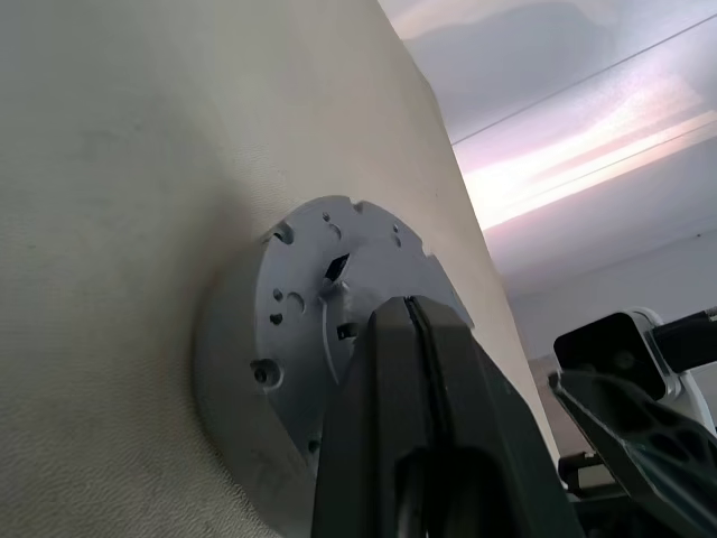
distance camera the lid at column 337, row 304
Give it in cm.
It's roughly 11.0 cm from the lens.
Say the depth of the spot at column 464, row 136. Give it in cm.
Roughly 81.1 cm from the viewpoint.
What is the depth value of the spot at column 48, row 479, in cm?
The depth is 7.4 cm.
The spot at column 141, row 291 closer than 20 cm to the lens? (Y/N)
Y
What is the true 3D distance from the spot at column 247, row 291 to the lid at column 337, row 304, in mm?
Best guess: 22 mm.
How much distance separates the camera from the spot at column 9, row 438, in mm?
I'd say 72 mm.
